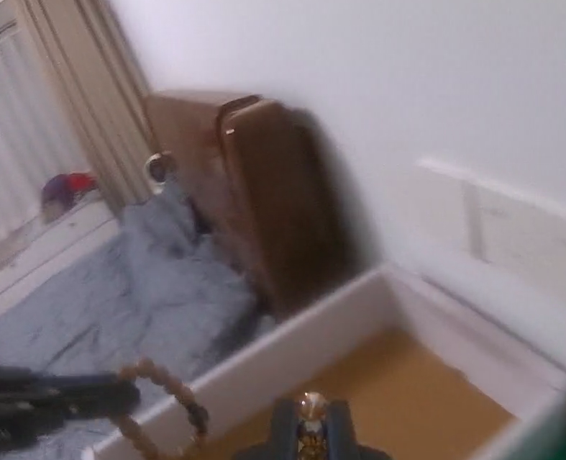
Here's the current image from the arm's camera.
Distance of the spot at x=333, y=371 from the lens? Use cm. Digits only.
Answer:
57.3
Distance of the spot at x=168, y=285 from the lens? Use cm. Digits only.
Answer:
129.8
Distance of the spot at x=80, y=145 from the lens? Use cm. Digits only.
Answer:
266.0
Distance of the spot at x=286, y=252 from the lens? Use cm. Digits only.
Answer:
71.3
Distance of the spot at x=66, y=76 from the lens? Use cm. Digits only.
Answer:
246.7
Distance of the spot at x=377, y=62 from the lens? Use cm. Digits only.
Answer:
43.7
